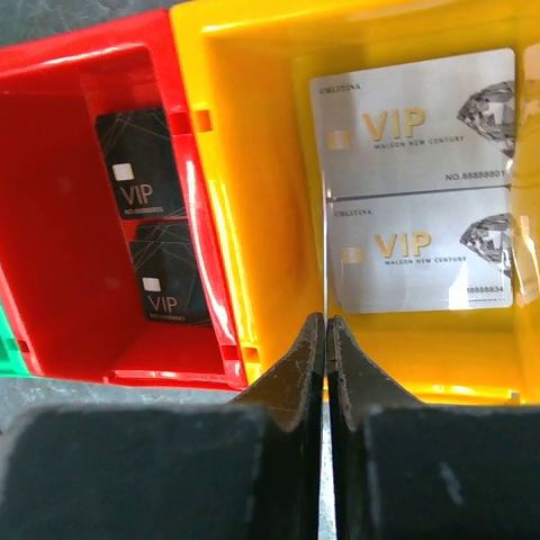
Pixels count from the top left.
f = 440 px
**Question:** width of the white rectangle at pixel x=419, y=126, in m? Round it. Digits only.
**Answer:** 0.05

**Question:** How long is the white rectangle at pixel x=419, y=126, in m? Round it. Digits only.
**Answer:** 0.08

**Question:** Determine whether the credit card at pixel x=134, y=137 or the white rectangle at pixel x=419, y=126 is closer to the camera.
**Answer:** white rectangle

